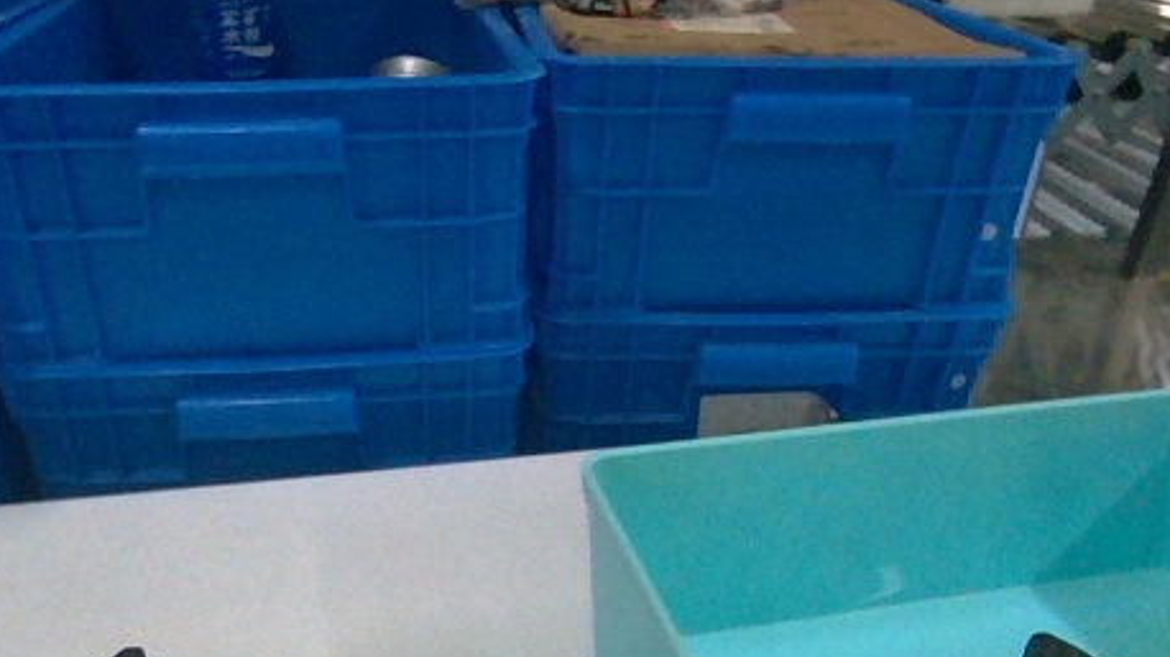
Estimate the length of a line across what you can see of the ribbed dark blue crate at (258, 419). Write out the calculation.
True size ≈ 29.2 cm
Edge pixels: (24, 431), (517, 407)
Size in pixels = √((517 − 24)² + (431 − 407)²) = 494 px
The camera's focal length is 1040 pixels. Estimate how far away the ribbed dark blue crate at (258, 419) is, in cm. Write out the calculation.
Depth = focal length × true size ÷ size in pixels = 1040 × 29.2 ÷ 494 = 61.5 cm
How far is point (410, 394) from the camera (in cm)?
62.0
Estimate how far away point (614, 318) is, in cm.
65.1
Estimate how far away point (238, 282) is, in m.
0.573
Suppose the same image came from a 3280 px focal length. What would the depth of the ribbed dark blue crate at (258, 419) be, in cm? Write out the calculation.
Depth = focal length × true size ÷ size in pixels = 3280 × 29.2 ÷ 494 = 193.9 cm
